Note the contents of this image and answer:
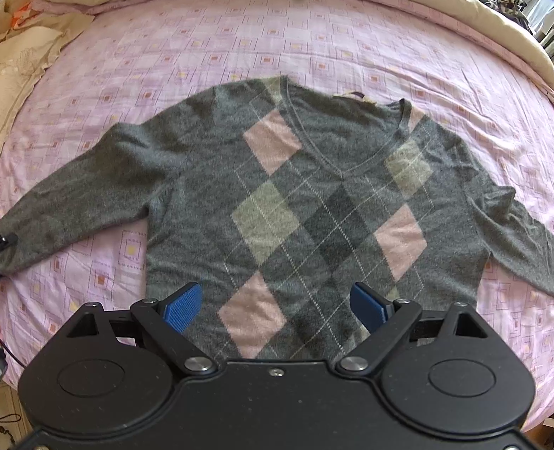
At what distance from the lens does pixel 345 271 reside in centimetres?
26.2

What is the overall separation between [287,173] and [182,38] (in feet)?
1.070

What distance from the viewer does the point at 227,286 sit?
9.96 inches

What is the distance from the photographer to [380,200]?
0.285 metres

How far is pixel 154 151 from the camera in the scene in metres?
0.288

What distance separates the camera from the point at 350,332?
0.243m

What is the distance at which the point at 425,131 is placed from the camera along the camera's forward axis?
31.5cm

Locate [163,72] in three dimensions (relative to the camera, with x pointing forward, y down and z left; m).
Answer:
(0.330, -0.233, 0.173)

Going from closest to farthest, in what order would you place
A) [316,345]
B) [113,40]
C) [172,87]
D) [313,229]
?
[316,345] < [313,229] < [172,87] < [113,40]

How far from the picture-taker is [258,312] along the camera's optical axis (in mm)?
247

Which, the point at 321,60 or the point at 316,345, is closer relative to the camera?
the point at 316,345

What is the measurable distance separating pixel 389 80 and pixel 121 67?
0.442 meters

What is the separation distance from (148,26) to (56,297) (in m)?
0.508

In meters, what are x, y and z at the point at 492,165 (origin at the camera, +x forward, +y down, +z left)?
(0.316, -0.098, -0.350)

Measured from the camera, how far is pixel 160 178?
27.7 cm

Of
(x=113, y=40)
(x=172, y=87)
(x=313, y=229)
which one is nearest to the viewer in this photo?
(x=313, y=229)

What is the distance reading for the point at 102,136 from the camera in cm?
28.1

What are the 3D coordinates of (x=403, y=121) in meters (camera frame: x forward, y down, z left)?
(0.314, -0.141, -0.173)

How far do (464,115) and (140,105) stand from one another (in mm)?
507

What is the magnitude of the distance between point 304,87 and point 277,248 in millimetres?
218

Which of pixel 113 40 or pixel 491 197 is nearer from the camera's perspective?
pixel 491 197

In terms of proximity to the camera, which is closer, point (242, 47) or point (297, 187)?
point (297, 187)

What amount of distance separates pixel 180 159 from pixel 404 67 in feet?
1.247
